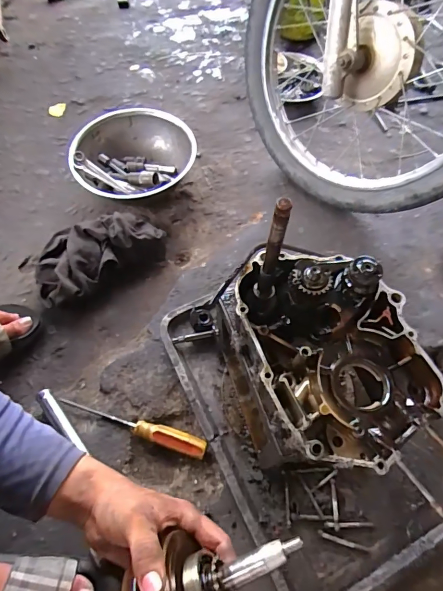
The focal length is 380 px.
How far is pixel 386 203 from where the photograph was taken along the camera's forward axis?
0.722 metres

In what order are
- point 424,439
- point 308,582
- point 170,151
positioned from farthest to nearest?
point 170,151
point 424,439
point 308,582

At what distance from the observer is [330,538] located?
529mm

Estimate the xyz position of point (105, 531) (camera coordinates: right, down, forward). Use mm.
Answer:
(-98, 200, 328)

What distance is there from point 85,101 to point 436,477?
3.723 feet

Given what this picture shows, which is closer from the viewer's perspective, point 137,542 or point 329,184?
point 137,542

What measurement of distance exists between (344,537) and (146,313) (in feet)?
1.574

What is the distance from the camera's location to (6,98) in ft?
3.485

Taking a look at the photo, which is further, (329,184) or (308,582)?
(329,184)

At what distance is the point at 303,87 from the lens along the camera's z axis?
100.0 cm

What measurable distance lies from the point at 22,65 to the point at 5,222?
24.37 inches

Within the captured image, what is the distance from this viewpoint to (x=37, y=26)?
1173 mm

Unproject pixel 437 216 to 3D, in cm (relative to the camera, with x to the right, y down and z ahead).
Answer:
(48.2, -17.6, 83.8)

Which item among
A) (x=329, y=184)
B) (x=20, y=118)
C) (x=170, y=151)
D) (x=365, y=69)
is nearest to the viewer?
(x=365, y=69)

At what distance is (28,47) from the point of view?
1.152 metres

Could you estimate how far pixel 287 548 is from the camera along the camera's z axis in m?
0.299

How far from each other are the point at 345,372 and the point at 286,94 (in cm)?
75.8

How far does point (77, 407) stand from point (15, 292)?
278mm

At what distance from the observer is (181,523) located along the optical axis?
344 mm

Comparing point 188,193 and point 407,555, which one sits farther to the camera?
point 188,193

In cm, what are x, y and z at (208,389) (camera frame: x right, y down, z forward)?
(-2.2, 15.7, 63.8)

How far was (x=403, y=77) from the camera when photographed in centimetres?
62.8

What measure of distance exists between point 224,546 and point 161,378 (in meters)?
0.338
